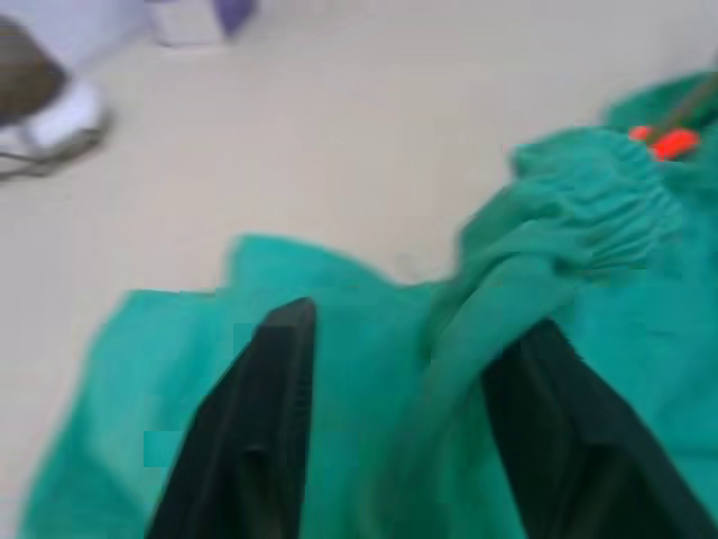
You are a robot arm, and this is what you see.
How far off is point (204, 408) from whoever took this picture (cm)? 6.8 cm
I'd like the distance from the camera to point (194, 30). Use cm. 50.1 cm
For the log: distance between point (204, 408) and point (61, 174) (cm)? 41.4 cm
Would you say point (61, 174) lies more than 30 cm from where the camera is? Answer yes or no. Yes
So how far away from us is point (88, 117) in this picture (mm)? 406 mm
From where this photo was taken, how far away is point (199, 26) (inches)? 19.5 in
